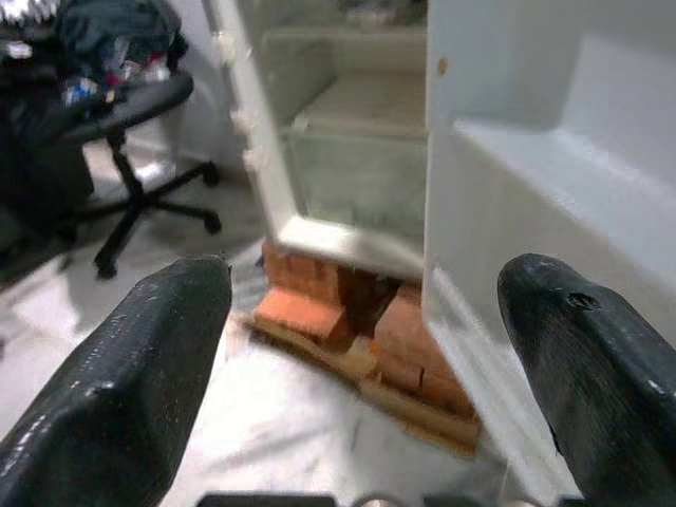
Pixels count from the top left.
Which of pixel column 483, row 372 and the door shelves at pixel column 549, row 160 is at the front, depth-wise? The door shelves at pixel column 549, row 160.
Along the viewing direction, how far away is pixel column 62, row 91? 98.1 cm.
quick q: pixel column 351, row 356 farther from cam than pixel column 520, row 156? Yes.
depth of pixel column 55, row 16 102.6 cm.
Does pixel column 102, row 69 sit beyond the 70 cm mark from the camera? Yes.
